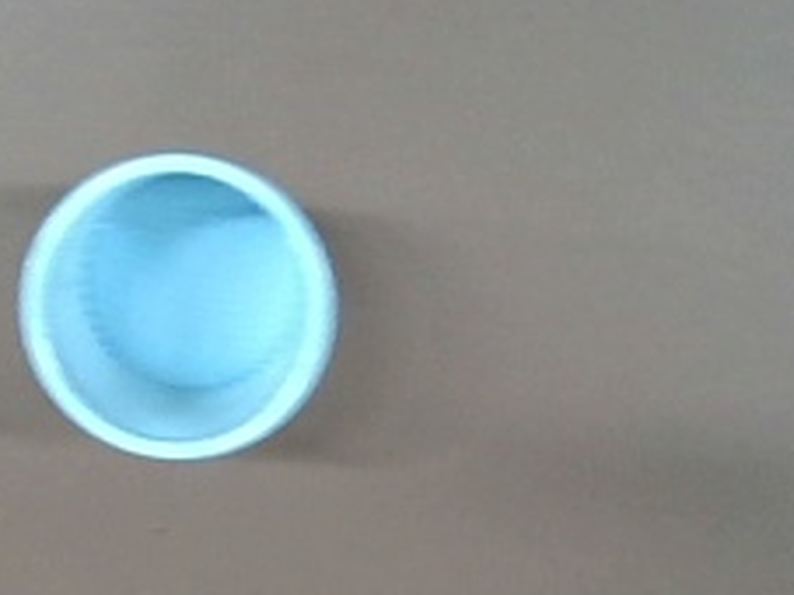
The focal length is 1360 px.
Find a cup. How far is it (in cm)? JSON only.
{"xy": [180, 299], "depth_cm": 49.1}
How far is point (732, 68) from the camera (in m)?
0.474
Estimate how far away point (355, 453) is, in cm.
50.9
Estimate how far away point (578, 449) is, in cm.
50.7
